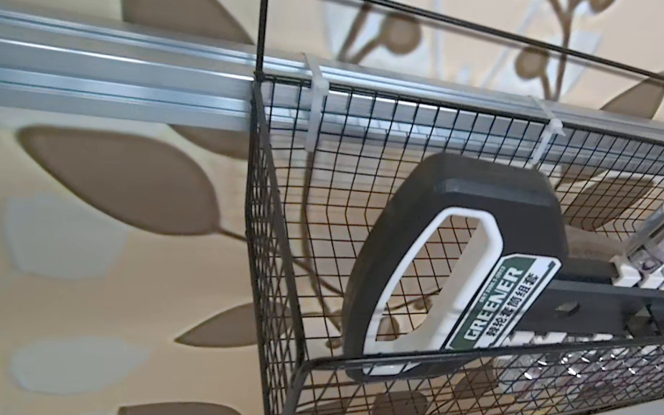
Depth check: is point <535, 179> in front of point <218, 263> from the camera's point of view? Answer yes or no.
yes
If I drew a straight line from point <218, 263> to point <92, 365>, how long would it be? Roughly is fine. Use a full sentence.
Taking depth into account, point <218, 263> and point <92, 365> are 13 centimetres apart.
Looking at this photo, is point <92, 365> farther from the camera than point <283, 62>? Answer yes or no.
yes
Please compare point <177, 360> and point <52, 67> and say which is nearer to the camera. Use a full sentence.
For point <177, 360> versus point <52, 67>, closer to the camera is point <52, 67>.
How far into the scene is point <161, 81>, counting from the camera? Roughly is fine. Use a full sentence.
In camera coordinates, point <161, 81> has a depth of 26 centimetres.
